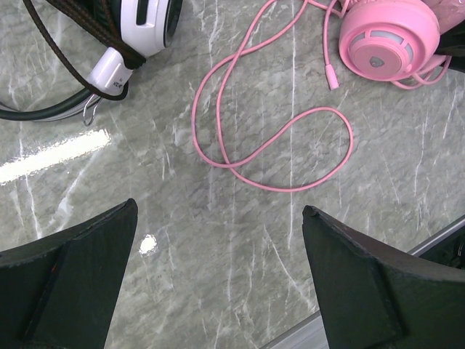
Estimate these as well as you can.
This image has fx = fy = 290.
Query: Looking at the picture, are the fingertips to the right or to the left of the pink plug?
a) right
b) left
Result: b
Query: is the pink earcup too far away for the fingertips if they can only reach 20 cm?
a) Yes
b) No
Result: a
